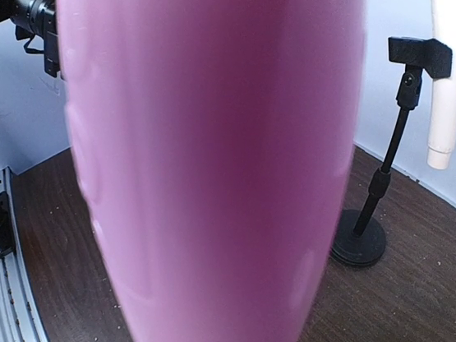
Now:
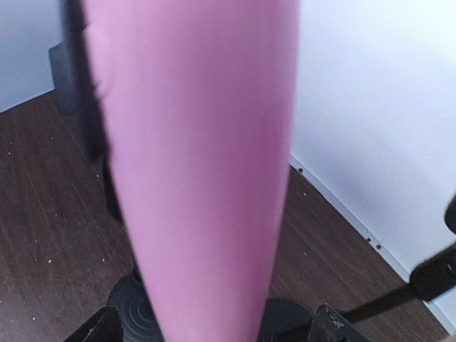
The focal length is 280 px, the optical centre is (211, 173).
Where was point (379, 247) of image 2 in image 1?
[418, 180]
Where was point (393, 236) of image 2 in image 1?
[425, 168]
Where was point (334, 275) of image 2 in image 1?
[386, 197]
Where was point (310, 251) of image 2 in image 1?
[364, 183]
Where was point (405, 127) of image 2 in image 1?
hidden
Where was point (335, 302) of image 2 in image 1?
[392, 214]
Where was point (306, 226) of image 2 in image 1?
[357, 169]
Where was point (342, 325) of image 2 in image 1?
on the gripper
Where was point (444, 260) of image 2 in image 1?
[404, 82]
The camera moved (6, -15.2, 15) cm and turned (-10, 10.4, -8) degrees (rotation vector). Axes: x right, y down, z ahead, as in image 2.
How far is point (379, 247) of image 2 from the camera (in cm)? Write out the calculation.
Match in image 1: (418, 180)
Lens distortion: too large to triangulate
Estimated depth ≈ 42.8 cm
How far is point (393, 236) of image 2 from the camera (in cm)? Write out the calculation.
Match in image 1: (425, 168)
Lens distortion: too large to triangulate
Estimated depth ≈ 40.3 cm
